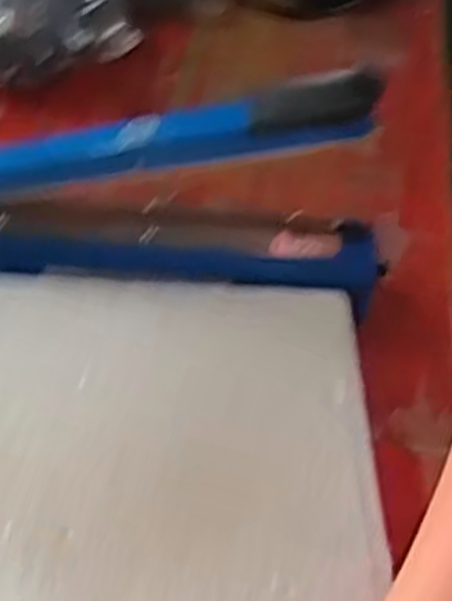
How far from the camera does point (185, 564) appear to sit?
56.0 centimetres

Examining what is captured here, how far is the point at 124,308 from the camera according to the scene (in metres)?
0.638

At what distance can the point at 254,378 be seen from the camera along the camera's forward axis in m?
0.636

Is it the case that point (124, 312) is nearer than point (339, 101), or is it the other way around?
point (339, 101)

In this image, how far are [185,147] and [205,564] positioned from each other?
0.901 feet

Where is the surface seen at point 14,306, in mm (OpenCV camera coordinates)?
(-156, 4, 623)

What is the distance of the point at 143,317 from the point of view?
0.635 meters

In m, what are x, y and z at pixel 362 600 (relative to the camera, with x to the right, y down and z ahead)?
(0.084, 0.185, 0.567)

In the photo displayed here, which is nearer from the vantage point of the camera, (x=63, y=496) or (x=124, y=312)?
(x=63, y=496)

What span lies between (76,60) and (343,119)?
33.7cm

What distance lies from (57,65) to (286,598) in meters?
0.514

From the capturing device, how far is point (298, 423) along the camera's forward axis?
24.81 inches

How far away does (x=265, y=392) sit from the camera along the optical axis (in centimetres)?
63.3

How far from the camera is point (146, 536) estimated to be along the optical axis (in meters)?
0.566

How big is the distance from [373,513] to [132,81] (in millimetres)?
466

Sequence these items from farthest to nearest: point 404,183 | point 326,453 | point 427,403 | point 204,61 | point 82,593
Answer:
point 204,61
point 404,183
point 427,403
point 326,453
point 82,593

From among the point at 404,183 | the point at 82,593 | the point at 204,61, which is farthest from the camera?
the point at 204,61

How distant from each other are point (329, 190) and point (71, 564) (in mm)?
428

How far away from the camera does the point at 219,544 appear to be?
570 millimetres

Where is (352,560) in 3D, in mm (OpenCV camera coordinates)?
(81, 166, 586)

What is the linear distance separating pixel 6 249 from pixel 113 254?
84 millimetres

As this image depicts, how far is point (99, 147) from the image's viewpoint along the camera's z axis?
59.9 cm

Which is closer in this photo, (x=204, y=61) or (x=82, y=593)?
(x=82, y=593)
